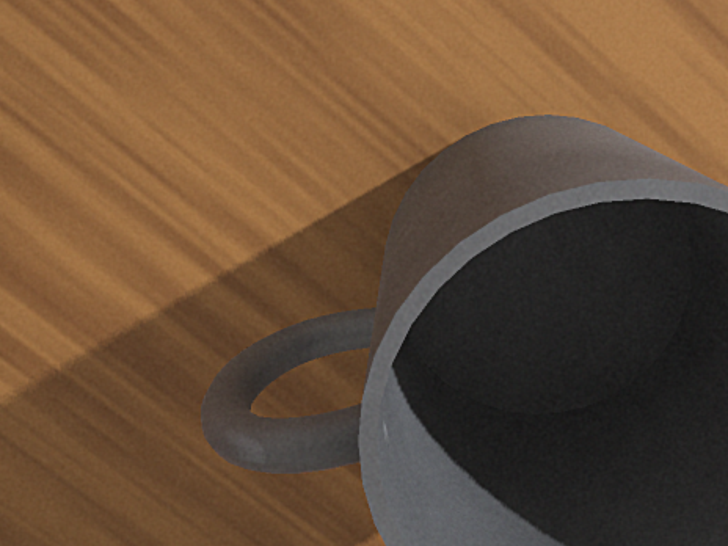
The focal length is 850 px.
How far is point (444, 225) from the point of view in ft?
0.477

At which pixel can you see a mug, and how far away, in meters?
(595, 391), 0.234 meters

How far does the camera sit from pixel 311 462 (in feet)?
0.498

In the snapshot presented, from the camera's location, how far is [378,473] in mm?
138

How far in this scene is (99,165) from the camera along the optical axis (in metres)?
0.229

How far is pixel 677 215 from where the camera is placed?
0.219m

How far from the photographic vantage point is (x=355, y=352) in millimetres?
239
